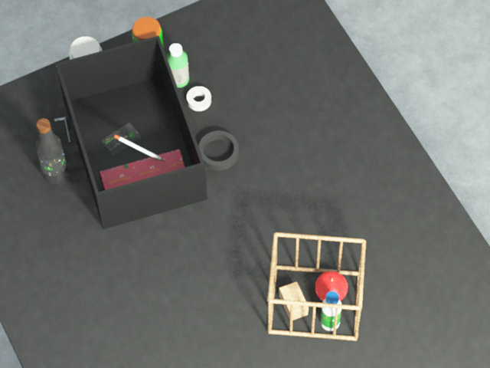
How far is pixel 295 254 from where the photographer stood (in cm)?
340.8

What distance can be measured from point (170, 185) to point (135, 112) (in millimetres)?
312

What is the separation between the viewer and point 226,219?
3.549 metres

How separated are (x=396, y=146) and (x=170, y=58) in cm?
59.6

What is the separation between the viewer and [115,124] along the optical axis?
12.065ft

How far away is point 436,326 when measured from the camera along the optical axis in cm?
341.0

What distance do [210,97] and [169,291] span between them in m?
0.533

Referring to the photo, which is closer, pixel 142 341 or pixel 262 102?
pixel 142 341

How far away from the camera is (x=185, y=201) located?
11.641 feet

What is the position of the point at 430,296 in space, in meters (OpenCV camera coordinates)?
(0.431, 0.261, 3.446)

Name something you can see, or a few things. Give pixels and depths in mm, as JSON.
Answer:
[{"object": "bottle", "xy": [330, 311], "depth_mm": 3319}]

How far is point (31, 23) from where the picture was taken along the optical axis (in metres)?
4.929

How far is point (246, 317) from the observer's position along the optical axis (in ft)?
11.242

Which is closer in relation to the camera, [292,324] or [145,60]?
[292,324]

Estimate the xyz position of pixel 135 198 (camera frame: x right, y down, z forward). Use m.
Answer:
(-0.256, 0.035, 3.461)

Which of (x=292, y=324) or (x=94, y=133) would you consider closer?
(x=292, y=324)

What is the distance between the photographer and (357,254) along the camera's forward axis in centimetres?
350.0

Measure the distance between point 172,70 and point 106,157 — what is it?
27.1cm
